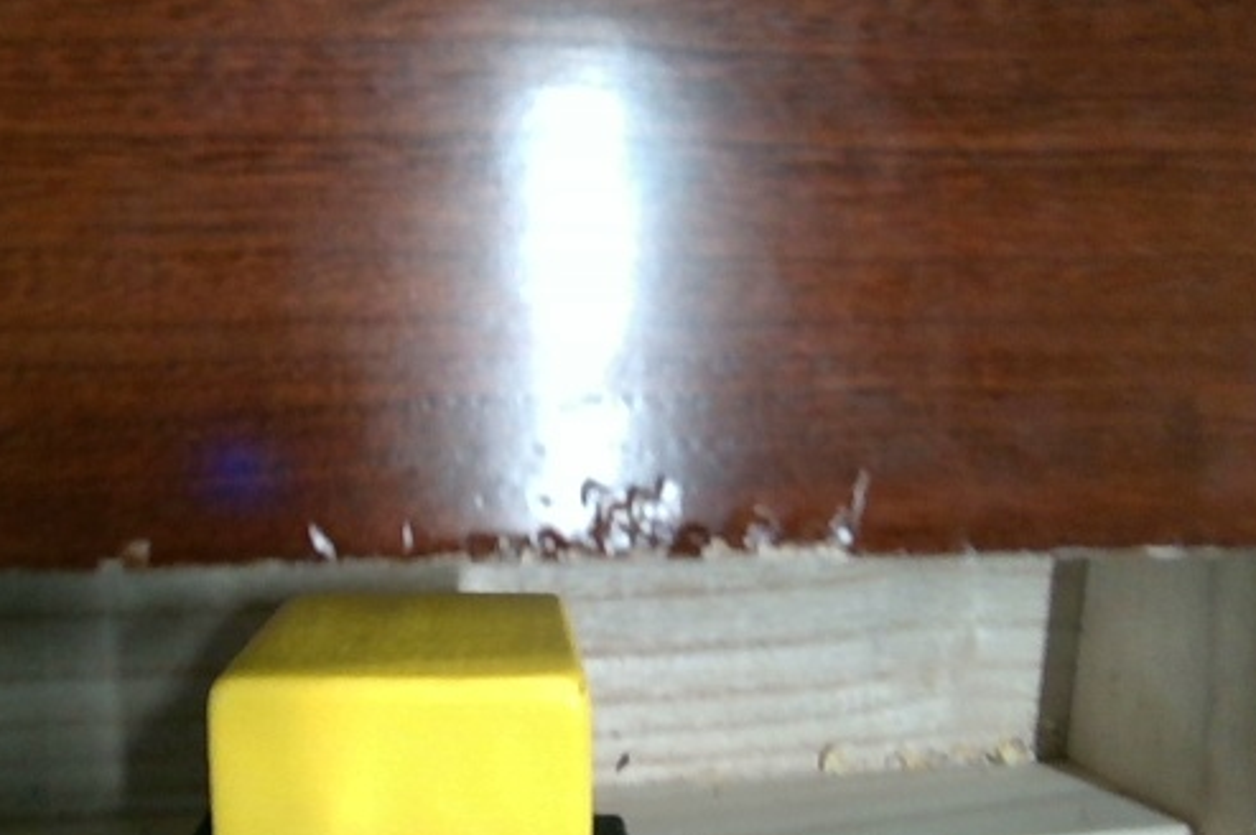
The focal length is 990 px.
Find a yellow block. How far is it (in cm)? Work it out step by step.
Pixel: (396, 736)
Edges: (212, 812), (589, 808)
Apparent size = sqrt((589 - 212)^2 + (812 - 808)^2) = 377 px
Physical size: about 5.1 cm
Depth = focal length * physical size / apparent size = 990 * 5.1 / 377 = 13.4 cm
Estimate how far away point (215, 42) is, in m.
0.109
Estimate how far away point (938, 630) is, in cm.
23.1
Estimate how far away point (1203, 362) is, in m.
0.137
